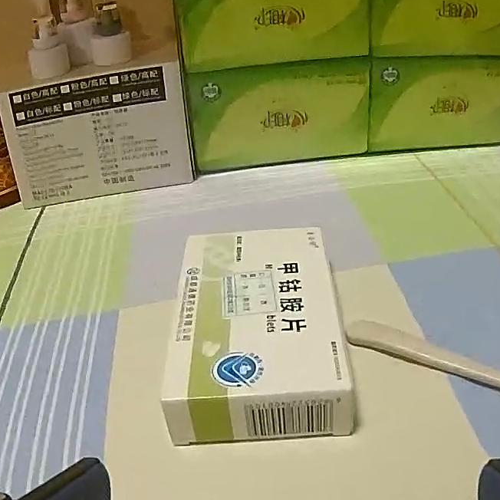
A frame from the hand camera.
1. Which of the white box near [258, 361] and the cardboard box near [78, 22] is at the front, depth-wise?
The white box is in front.
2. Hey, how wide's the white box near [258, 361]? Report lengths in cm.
Somewhere near 6.8 cm.
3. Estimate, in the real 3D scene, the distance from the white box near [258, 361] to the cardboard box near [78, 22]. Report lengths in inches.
approx 10.1 in
